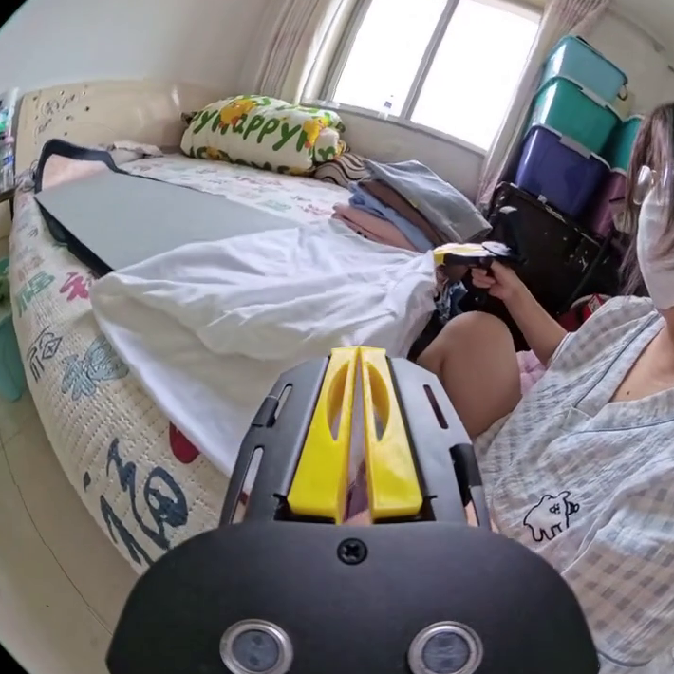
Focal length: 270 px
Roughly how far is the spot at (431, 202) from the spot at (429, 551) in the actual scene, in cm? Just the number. 88.4
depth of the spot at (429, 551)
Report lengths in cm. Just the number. 4.2
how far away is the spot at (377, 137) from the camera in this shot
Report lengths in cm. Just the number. 174.7
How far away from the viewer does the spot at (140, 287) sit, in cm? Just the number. 28.6
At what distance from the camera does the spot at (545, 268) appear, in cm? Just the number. 109.1
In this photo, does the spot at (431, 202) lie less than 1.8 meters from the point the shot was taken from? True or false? True
